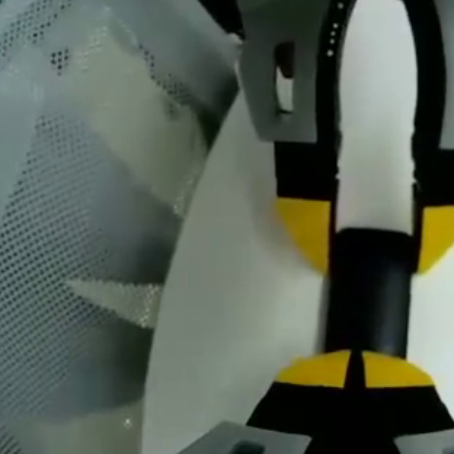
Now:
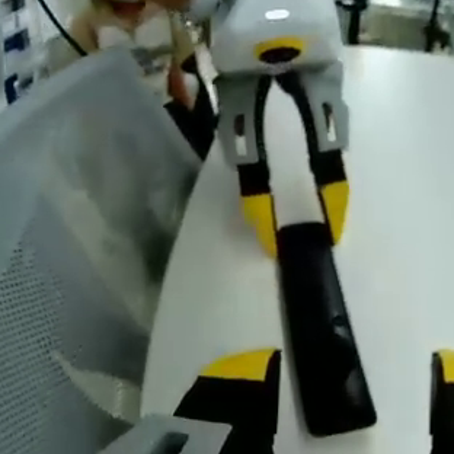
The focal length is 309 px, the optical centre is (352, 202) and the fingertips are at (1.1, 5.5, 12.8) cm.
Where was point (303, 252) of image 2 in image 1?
[366, 275]
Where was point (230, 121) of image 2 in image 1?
[266, 51]
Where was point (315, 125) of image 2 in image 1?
[445, 91]
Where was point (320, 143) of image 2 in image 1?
[447, 130]
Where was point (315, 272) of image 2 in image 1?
[372, 305]
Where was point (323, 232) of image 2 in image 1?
[406, 250]
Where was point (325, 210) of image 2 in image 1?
[419, 224]
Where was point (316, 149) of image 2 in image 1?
[434, 137]
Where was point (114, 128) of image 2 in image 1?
[119, 28]
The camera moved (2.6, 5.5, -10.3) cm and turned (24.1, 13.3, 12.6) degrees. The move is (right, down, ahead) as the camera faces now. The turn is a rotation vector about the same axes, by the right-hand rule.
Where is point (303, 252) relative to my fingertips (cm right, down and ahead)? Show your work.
In image 1: (366, 275)
Lens distortion: small
Corrected for the turn = (366, 275) rotated by (-24.1, -13.3, -12.6) degrees = (324, 442)
Shift in y = 442 − 252 = 190 px
Pixels from centre = 442 − 202 = 240 px
Depth = (focal length × move down − pixels from centre × move ahead) ÷ shift = (309 × 5.5 − 240 × (-10.3)) ÷ 190 = (1699.5 − (-2472)) ÷ 190 = 4171.5 ÷ 190 = 22.0 cm
Right of the camera = (x − centre x) × depth ÷ focal length = (303 − 352) × 22.0 ÷ 309 = -3.5 cm
Down from the camera = (y − centre y) × depth ÷ focal length = (252 − 202) × 22.0 ÷ 309 = 3.6 cm
Offset = (right, down, depth) − fingertips = (-3.5, 3.6, 22.0) − (1.1, 5.5, 12.8) = (-4.6, -1.9, 9.2) cm
Between the fingers? no
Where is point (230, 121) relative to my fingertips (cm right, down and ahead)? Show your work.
In image 1: (266, 51)
Lens distortion: significant, but it mostly cancels in the depth
Corrected for the turn = (266, 51) rotated by (-24.1, -13.3, -12.6) degrees = (176, 213)
Shift in y = 213 − 121 = 92 px
Pixels from centre = 213 − 202 = 11 px
Depth = (focal length × move down − pixels from centre × move ahead) ÷ shift = (309 × 5.5 − 11 × (-10.3)) ÷ 92 = (1699.5 − (-113.3)) ÷ 92 = 1812.8 ÷ 92 = 19.7 cm
Right of the camera ≈ -8.5 cm
Down from the camera ≈ -5.7 cm
Offset = (right, down, depth) − fingertips = (-8.5, -5.7, 19.7) − (1.1, 5.5, 12.8) = (-9.6, -11.2, 6.9) cm
Between the fingers? no
